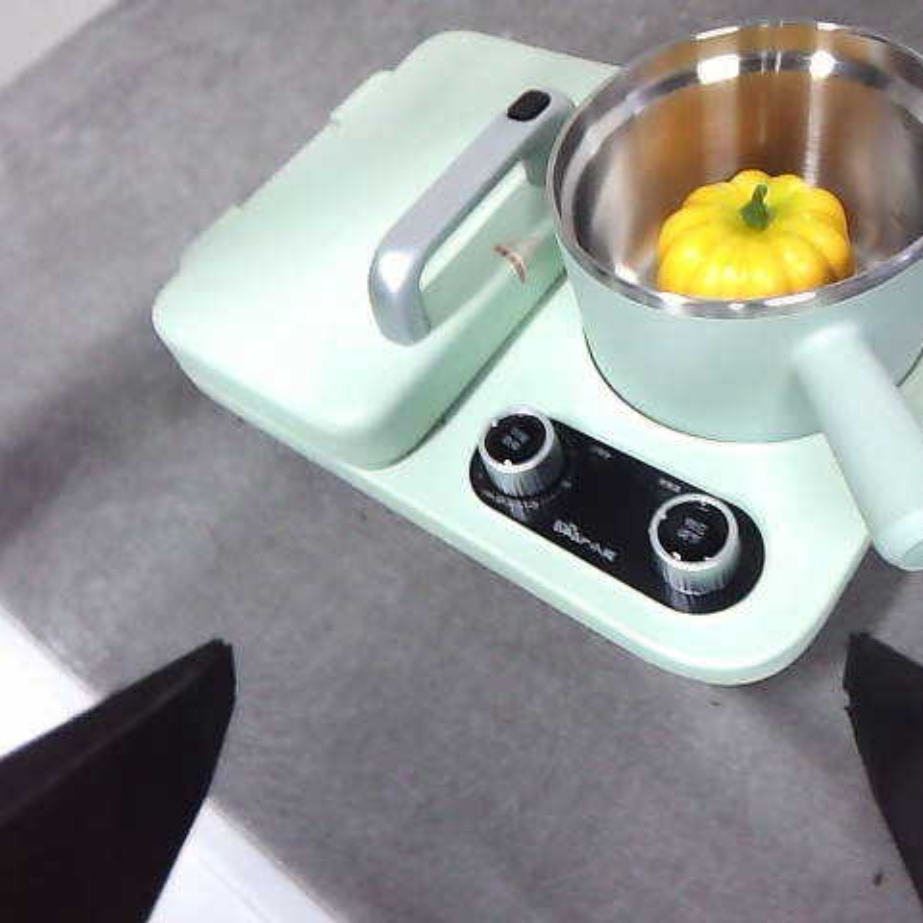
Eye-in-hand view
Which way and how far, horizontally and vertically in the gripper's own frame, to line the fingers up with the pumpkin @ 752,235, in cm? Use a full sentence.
To line the gripper up with the pumpkin @ 752,235 in its own frame, it should move 8.7 cm right and 2.9 cm up.

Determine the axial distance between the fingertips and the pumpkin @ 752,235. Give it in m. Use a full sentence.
Along the gripper's pointing direction, the pumpkin @ 752,235 lies ahead of the fingertips by 0.255 m.

